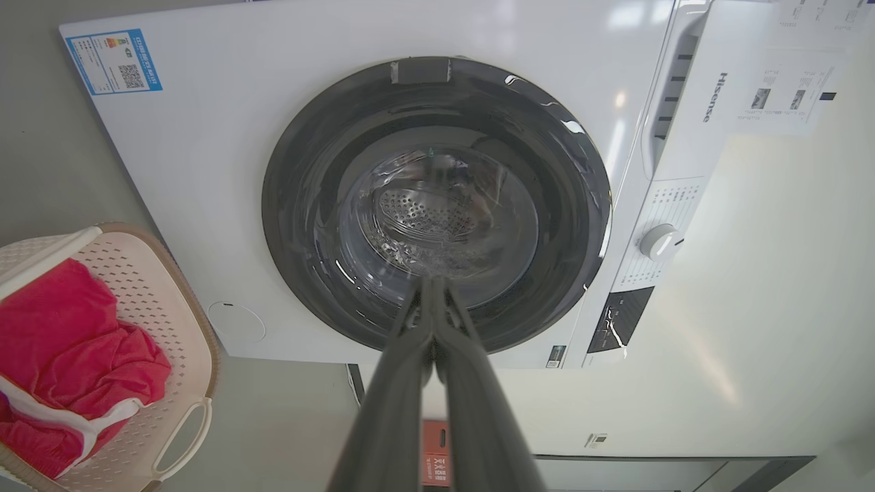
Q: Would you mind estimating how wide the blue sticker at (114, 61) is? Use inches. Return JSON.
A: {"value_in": 3.2}
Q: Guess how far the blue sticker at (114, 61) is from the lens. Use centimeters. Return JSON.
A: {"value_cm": 45.5}
